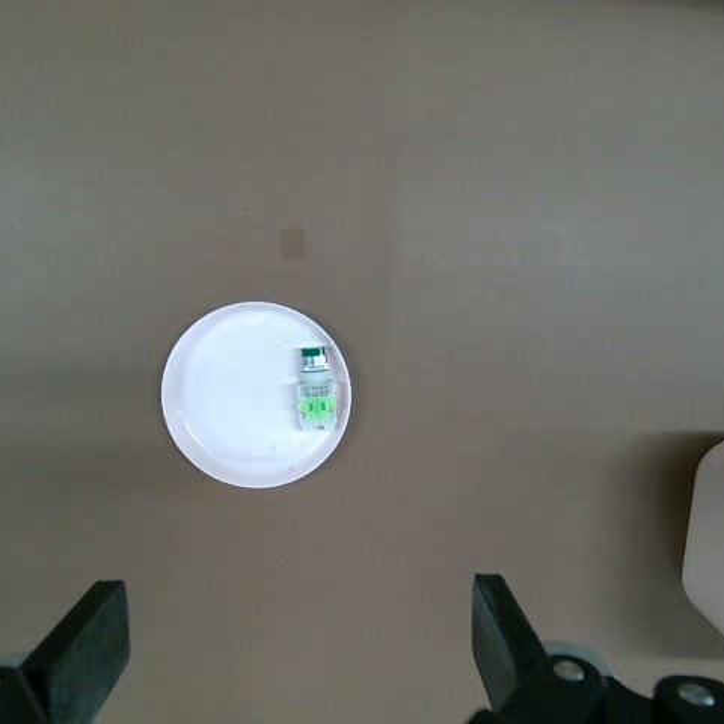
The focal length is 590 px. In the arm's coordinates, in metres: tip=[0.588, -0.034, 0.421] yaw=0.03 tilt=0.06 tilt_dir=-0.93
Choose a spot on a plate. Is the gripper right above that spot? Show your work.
Plate: pixel (231, 376)
Spot straight below the gripper: (315, 375)
Gap right in the image ~ -0.084 m
Gap up in the image ~ -0.002 m
Image right, in the arm's axes = (cos(yaw), sin(yaw)) = (cos(0.03), sin(0.03)) = (1.000, 0.030)
Image up, in the arm's axes = (-sin(yaw), cos(yaw)) = (-0.030, 1.000)
Move = gap right * image right + gap up * image up = -0.084 * (1.000, 0.030) + (-0.002) * (-0.030, 1.000) = (-0.084, -0.005) m
New position = tip + move = (0.588, -0.034) + (-0.084, -0.005) = (0.504, -0.039) m
Distance to move = sqrt((-0.084)**2 + (-0.005)**2) = 0.084 m
Lined up (within 0.02 m)? 0.084 >= 0.02, so no
